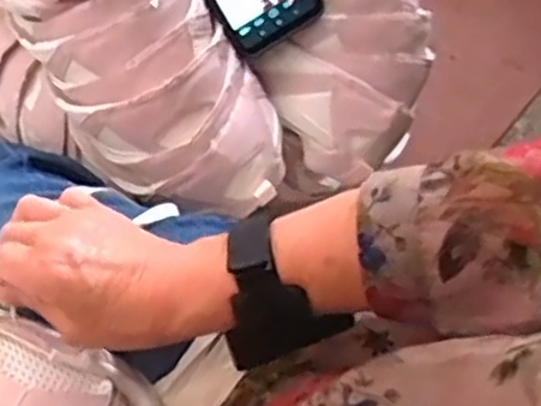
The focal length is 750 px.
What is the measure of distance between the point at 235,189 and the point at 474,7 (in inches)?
28.38

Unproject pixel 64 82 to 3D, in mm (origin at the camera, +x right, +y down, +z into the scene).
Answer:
(-165, -96, 574)

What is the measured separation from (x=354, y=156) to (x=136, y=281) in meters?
0.31

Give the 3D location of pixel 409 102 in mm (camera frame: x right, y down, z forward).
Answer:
(113, -86, 658)

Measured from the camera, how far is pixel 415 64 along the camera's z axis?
2.138ft

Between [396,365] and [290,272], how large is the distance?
6.3cm

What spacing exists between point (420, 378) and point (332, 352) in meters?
0.12

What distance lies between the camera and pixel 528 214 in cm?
33.0

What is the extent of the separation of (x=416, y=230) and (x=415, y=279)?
0.02 metres

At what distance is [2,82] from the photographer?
2.239 ft

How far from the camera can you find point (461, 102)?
3.662 feet

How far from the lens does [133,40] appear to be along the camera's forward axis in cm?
53.0

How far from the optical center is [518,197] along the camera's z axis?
33.1 cm

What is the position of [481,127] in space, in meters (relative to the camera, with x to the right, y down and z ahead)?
(0.286, -0.108, 1.114)

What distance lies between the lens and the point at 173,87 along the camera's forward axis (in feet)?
1.74

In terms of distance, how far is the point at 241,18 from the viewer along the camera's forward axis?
59.0 centimetres

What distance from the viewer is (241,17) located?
590 millimetres
